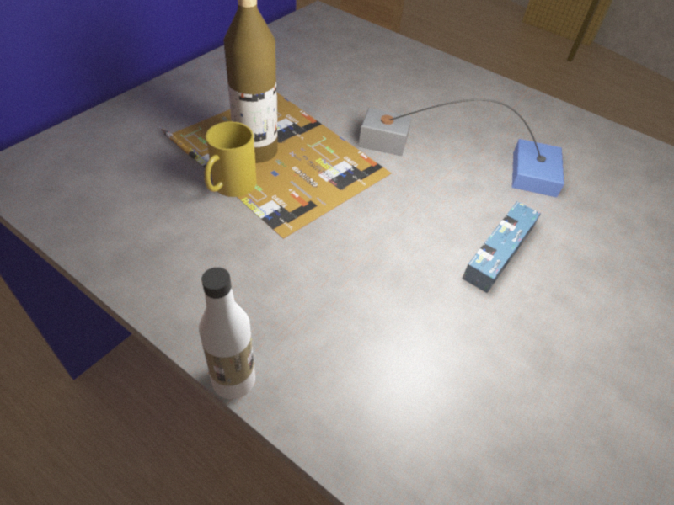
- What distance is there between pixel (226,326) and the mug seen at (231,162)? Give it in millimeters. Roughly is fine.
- The mug seen at (231,162) lies at a distance from pixel (226,326) of about 399 millimetres.
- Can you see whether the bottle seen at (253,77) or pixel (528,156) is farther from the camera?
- Ranking the bottle seen at (253,77) and pixel (528,156) by depth, the farther comes out as pixel (528,156).
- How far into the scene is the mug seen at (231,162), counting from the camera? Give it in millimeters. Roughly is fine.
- The distance between the camera and the mug seen at (231,162) comes out to 890 millimetres.
